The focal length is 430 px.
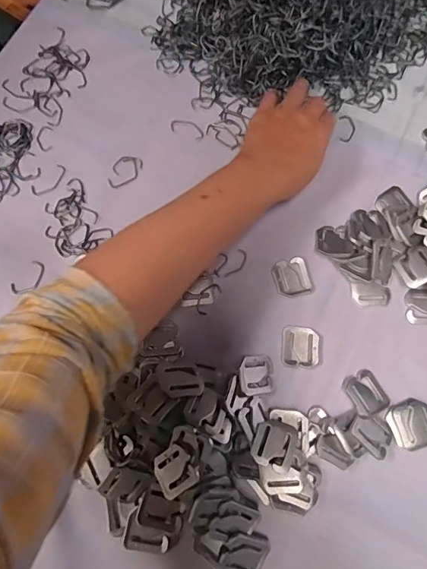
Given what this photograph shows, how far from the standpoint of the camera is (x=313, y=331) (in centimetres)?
42.0

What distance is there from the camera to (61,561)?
371 mm

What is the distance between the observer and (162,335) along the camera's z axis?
0.414m

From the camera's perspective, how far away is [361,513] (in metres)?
0.388

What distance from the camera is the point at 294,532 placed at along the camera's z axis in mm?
383

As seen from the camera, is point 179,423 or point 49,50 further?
point 49,50

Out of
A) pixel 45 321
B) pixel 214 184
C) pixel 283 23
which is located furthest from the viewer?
pixel 283 23

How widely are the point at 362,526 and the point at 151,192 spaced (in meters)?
0.375

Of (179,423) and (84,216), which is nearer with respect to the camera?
(179,423)

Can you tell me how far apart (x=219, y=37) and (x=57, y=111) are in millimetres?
201

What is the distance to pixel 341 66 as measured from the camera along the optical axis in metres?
0.471

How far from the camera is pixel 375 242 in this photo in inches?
16.44

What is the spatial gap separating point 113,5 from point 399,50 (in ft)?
1.130

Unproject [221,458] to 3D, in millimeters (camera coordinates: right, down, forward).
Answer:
(7, 148, 372)

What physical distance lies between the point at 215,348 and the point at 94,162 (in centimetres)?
23.6

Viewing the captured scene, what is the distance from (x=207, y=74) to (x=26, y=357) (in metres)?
0.380

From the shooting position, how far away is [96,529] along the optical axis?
377 mm

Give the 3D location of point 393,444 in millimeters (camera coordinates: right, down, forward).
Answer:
(165, 147, 398)

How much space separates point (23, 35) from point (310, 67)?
0.333 m

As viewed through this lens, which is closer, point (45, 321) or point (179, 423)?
point (45, 321)

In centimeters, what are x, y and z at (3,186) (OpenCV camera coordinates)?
(-22.1, -10.3, 45.2)

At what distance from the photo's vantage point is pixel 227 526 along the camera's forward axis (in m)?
0.367

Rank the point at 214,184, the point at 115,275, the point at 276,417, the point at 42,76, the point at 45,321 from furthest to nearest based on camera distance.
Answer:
the point at 42,76, the point at 276,417, the point at 214,184, the point at 115,275, the point at 45,321
